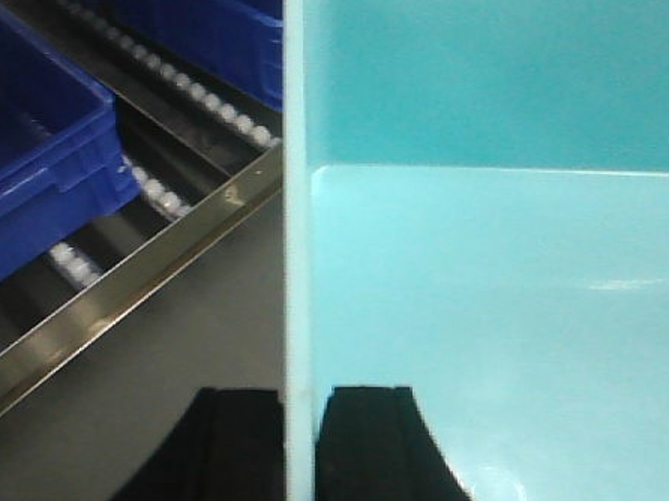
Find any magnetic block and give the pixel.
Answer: I can't find the magnetic block in this picture.
Give the pixel coordinates of a blue bin.
Answer: (548, 272)
Camera distance of the point at (191, 302)? Round it. Reply in plain English.
Answer: Seen from the camera, the point at (191, 302) lies at a depth of 1.15 m.
